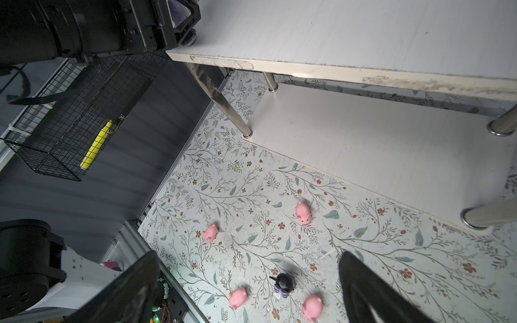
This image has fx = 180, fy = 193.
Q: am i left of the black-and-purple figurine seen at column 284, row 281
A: yes
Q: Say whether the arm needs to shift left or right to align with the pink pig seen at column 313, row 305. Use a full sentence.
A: Relative to the end effector, the pink pig seen at column 313, row 305 falls on the right.
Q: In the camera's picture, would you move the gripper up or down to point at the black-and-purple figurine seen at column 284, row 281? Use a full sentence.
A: Aiming the end effector at the black-and-purple figurine seen at column 284, row 281 requires, in the camera image, a move down.
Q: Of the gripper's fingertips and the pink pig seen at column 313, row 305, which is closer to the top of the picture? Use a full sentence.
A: The gripper's fingertips are closer to the top edge than the pink pig seen at column 313, row 305.
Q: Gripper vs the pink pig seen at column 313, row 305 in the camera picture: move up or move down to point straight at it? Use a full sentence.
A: As shown by the wrist cam, the gripper reaches the pink pig seen at column 313, row 305 in aim by moving down.
